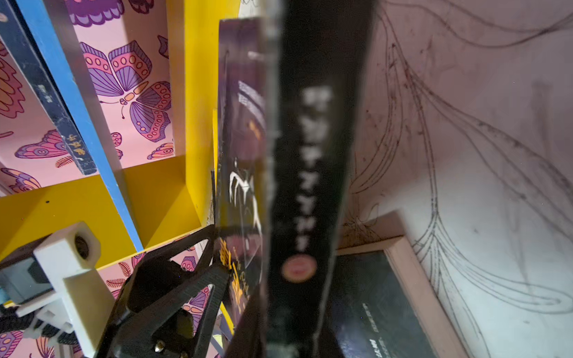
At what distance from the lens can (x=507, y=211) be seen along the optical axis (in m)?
0.09

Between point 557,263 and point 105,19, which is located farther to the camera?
point 105,19

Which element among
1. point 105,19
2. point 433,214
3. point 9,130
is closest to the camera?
point 433,214

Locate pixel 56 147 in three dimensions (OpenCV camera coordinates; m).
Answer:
(-0.559, -0.072, 0.552)

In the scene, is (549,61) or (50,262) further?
(50,262)

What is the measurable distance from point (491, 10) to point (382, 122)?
5.3 centimetres

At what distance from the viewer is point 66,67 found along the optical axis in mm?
167

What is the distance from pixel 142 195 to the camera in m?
0.54

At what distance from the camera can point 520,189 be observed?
0.08 m

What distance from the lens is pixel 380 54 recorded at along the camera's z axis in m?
0.11

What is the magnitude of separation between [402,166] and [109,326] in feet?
0.78

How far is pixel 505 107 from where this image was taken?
79mm

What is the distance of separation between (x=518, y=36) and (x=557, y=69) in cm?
1.4

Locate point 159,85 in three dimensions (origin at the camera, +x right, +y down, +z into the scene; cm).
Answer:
(-30.3, -20.9, 53.7)

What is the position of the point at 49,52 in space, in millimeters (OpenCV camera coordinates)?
(-167, -83, 156)

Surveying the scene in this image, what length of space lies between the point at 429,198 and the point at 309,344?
0.265 ft

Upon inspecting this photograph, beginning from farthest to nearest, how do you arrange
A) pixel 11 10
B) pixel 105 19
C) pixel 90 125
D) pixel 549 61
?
pixel 105 19
pixel 90 125
pixel 11 10
pixel 549 61

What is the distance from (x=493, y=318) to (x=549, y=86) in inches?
3.29

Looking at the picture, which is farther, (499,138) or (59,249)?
(59,249)

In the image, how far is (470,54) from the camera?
82 millimetres

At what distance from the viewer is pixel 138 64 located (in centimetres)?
47.6

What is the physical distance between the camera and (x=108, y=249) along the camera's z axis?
0.46 meters
